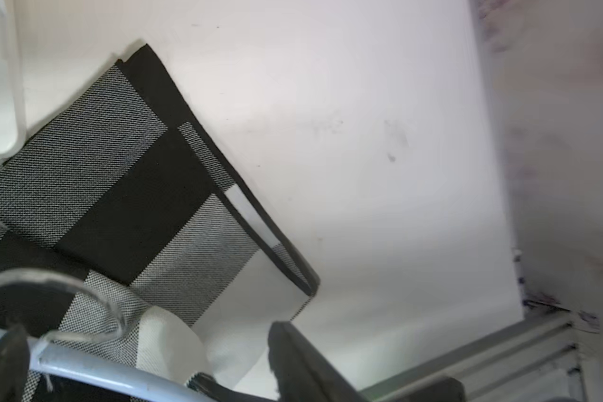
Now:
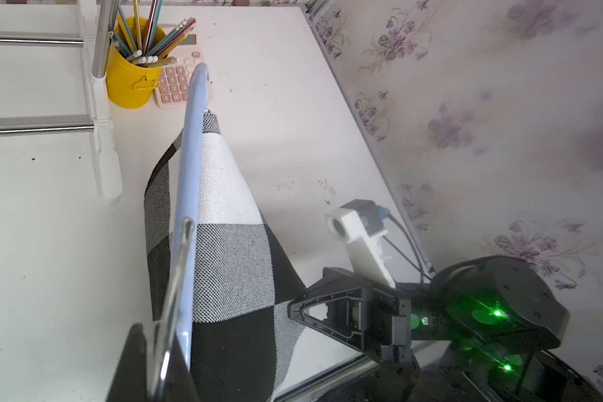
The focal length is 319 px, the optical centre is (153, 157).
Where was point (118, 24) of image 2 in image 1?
out of view
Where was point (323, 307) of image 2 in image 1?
out of view
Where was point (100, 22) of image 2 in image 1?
out of view
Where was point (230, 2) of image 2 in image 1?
out of view
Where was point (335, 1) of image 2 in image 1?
out of view
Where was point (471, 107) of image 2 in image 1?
out of view
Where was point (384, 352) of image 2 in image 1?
out of view
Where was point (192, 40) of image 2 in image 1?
out of view
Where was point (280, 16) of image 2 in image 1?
out of view
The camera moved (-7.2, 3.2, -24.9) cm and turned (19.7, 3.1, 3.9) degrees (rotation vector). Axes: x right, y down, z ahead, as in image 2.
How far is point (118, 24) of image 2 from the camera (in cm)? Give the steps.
In image 1: out of view, so can't triangulate
Depth: about 49.8 cm
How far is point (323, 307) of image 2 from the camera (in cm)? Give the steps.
In image 1: out of view, so can't triangulate
Depth: about 37.2 cm
